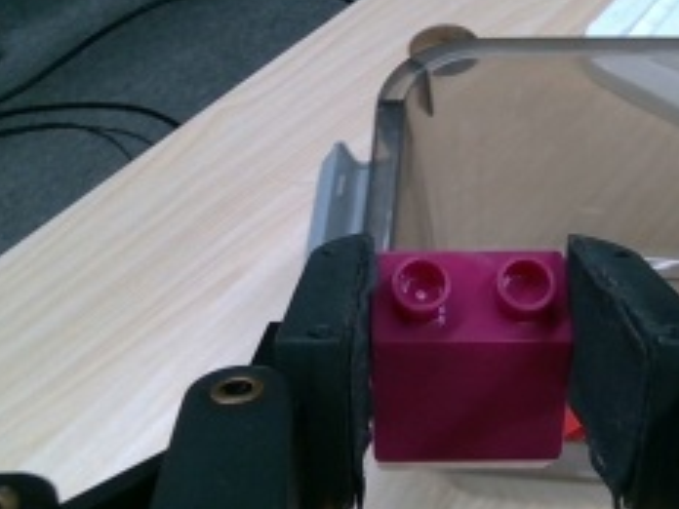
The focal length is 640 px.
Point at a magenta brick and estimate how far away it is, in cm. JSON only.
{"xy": [469, 308], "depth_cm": 10.5}
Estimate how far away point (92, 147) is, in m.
1.266
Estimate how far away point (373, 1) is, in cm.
46.9
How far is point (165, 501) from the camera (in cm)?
5.6
